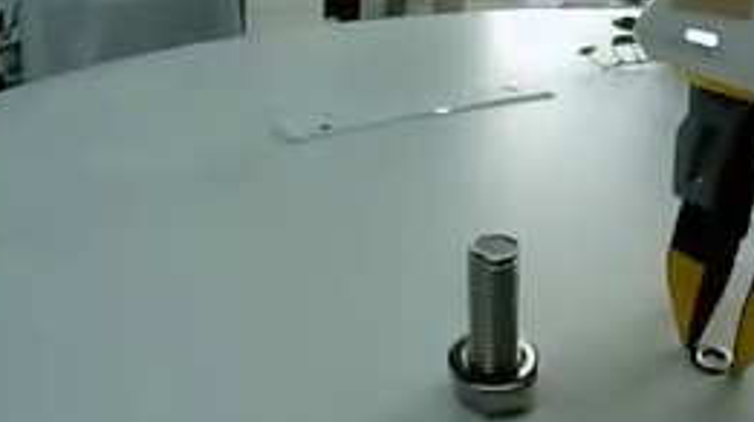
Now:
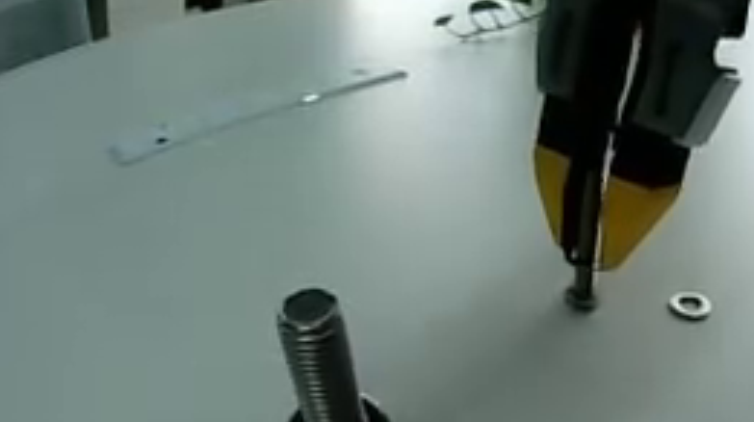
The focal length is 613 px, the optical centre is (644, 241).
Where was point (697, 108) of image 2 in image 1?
moved
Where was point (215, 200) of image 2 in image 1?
[377, 180]
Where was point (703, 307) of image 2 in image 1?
out of view
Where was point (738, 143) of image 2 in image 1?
out of view
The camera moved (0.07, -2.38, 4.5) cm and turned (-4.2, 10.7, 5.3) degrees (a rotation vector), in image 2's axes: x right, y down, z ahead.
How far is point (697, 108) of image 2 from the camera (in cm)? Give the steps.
In image 1: it moved, so can't triangulate
Depth by eye ≈ 21.7 cm
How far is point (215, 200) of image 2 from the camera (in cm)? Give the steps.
In image 1: (377, 180)
Lens distortion: too large to triangulate
Depth by eye ≈ 30.0 cm
